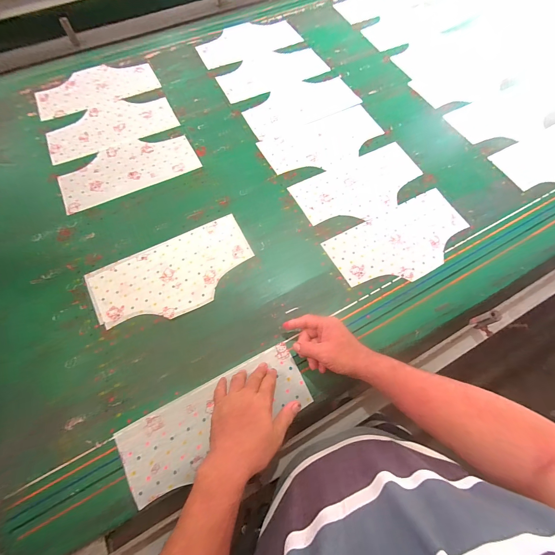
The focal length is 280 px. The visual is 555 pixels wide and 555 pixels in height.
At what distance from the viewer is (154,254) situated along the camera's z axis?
0.620 meters

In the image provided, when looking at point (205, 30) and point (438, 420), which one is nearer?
point (438, 420)

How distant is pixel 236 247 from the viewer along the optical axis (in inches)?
24.65

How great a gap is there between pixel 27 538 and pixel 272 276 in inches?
23.06

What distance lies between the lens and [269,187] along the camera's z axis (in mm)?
694

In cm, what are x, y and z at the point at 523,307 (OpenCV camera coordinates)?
(50.8, 6.2, 58.6)

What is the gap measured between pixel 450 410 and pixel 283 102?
84.3 cm

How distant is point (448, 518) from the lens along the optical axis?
241 mm

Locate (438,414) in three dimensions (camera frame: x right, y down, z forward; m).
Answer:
(0.218, 0.186, 0.386)

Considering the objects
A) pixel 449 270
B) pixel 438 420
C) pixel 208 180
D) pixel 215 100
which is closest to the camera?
pixel 438 420

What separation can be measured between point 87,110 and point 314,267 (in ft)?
2.620

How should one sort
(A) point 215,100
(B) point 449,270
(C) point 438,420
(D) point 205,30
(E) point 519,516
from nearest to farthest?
(E) point 519,516
(C) point 438,420
(B) point 449,270
(A) point 215,100
(D) point 205,30

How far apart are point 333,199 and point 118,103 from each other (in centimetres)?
68.4

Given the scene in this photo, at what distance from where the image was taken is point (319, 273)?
60.3 cm

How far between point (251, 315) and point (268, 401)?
18.8 centimetres

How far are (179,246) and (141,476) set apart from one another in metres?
0.425

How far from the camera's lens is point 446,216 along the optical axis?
0.670m

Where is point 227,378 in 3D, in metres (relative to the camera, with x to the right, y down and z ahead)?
(-0.089, 0.178, 0.502)

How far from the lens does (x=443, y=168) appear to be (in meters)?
0.726

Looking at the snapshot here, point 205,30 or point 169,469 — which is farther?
point 205,30

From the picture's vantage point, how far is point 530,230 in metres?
0.662

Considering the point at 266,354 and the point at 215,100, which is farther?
the point at 215,100

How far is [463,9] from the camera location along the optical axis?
3.904 feet
